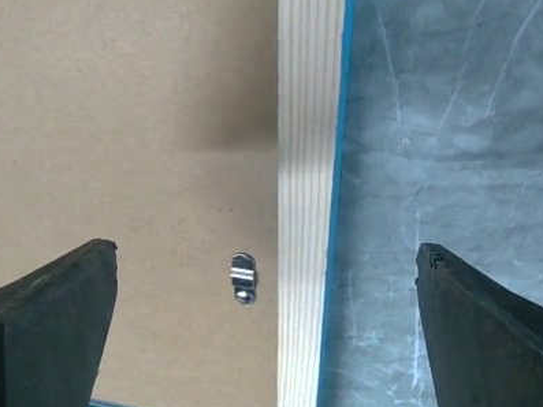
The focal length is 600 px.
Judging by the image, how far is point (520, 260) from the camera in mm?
184

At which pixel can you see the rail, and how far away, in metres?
(308,59), 0.146 metres

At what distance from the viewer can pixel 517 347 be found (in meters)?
0.084

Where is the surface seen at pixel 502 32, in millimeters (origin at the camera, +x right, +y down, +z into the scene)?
(56, -42, 141)

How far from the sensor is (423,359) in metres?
0.223

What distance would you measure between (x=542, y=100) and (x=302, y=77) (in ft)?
0.203

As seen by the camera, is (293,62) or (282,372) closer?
(293,62)

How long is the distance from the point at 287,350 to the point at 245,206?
57mm

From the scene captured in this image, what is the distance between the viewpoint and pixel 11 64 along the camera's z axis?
18.0cm

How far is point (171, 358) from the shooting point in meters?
0.258

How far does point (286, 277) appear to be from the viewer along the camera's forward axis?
0.193 metres

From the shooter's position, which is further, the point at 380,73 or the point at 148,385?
the point at 148,385

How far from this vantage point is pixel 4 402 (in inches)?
3.67

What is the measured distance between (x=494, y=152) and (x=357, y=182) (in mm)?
40

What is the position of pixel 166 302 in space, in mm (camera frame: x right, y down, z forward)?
(-41, 39, 236)

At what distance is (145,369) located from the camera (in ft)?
0.880

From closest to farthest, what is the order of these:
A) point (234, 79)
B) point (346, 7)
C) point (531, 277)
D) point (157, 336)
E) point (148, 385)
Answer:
point (346, 7)
point (234, 79)
point (531, 277)
point (157, 336)
point (148, 385)

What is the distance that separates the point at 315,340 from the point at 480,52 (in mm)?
114
